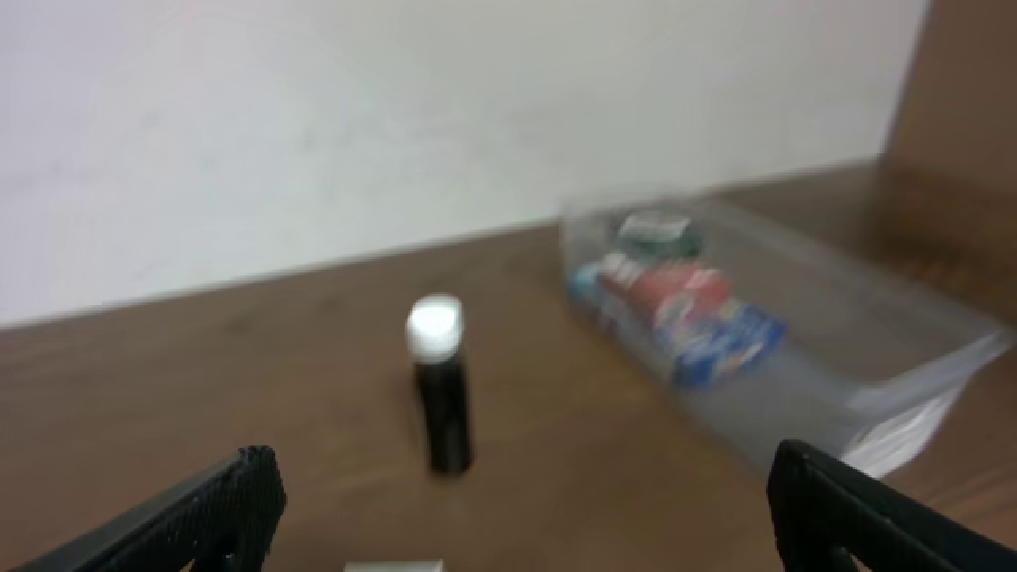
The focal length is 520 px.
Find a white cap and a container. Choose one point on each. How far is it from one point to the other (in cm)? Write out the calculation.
White cap: at (436, 315), depth ≈ 30.3 cm
Container: at (884, 348), depth ≈ 44.8 cm
Gap across the image ≈ 37.3 cm
Depth gap = 44.8 - 30.3 = 14.5 cm
Straight-line distance = sqrt(gap across the image^2 + depth gap^2) = sqrt(37.3^2 + 14.5^2) = 40.0 cm
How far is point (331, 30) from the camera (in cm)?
51.2
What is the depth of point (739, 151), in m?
0.81
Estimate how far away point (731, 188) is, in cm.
82.7
